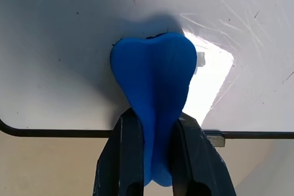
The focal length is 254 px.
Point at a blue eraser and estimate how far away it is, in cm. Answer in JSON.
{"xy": [154, 70], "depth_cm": 10.2}
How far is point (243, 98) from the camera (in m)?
0.136
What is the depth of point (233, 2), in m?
0.108
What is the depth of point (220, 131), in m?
0.148
